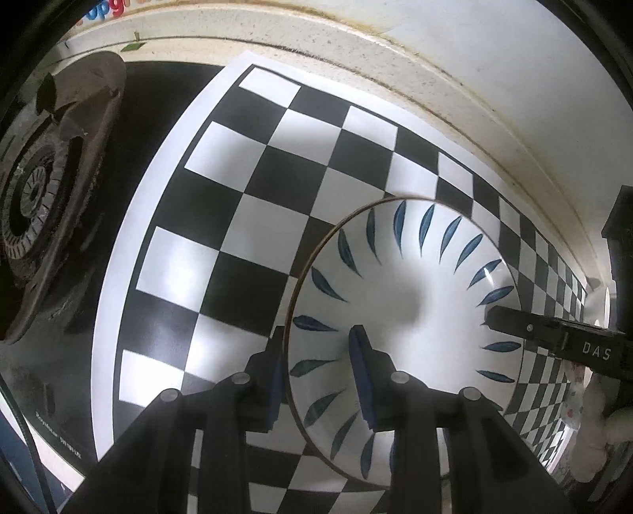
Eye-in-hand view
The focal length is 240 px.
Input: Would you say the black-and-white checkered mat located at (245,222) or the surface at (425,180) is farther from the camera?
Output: The surface at (425,180)
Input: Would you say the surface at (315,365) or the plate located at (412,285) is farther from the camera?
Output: The plate located at (412,285)
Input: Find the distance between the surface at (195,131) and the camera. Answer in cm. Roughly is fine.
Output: 13 cm
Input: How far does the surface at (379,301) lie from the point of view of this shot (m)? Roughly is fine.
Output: 0.14 m
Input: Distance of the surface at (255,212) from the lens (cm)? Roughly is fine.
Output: 14 cm
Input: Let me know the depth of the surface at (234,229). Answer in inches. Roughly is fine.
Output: 5 in
